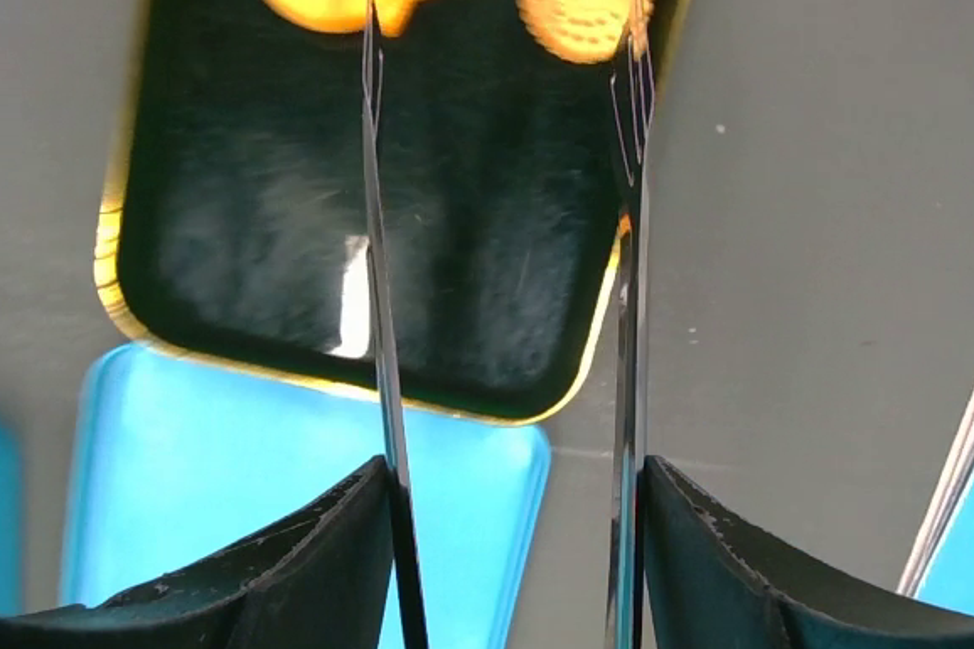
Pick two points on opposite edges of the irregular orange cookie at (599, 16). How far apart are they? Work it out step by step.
Real size ≈ 4.7 cm
Edges: (521, 16), (647, 16)
Size in the image = 647 - 521 = 126 px
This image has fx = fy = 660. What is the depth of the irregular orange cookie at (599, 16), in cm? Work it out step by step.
Depth = focal length · real size / size in the image = 660 · 4.7 / 126 = 24.6 cm
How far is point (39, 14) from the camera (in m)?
0.23
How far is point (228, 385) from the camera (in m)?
0.27
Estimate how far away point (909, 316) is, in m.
0.30
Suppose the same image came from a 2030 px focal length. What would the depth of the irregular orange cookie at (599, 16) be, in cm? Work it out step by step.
Depth = focal length · real size / size in the image = 2030 · 4.7 / 126 = 75.7 cm
